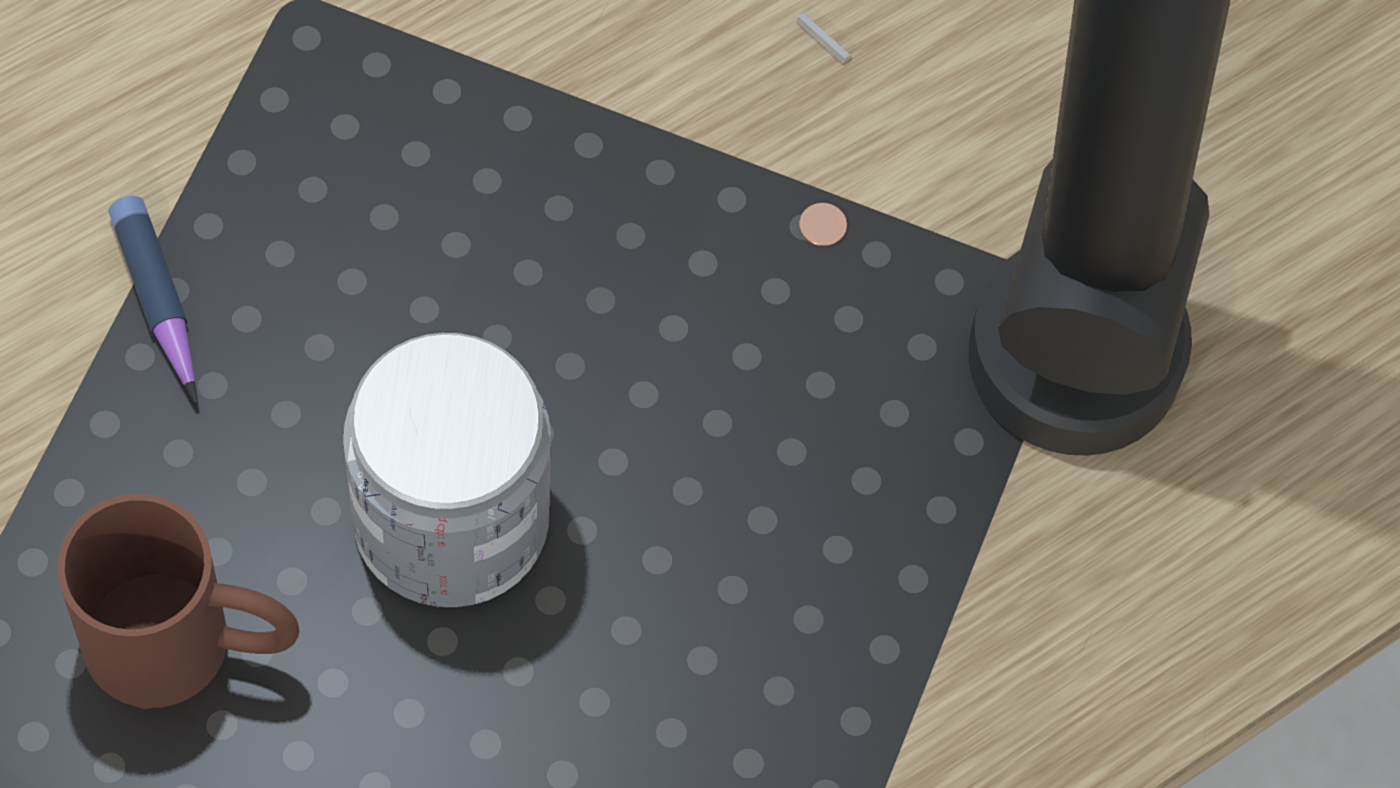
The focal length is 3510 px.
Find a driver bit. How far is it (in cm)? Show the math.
Position in the image: (823, 38)
Opposite edges: (798, 16), (847, 60)
Span in the image = √((847 − 798)² + (60 − 16)²) = 66 px
Physical span ≈ 3.3 cm
Distance = focal length × physical span ÷ span in the image = 3510 × 3.3 ÷ 66 = 175.5 cm
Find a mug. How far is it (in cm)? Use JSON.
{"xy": [147, 585], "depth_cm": 158.2}
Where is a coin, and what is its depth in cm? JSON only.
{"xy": [823, 224], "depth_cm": 167.5}
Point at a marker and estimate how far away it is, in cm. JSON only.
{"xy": [153, 284], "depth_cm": 162.9}
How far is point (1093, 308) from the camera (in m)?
1.52
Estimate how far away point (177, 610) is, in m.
1.58
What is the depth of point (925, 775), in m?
1.57
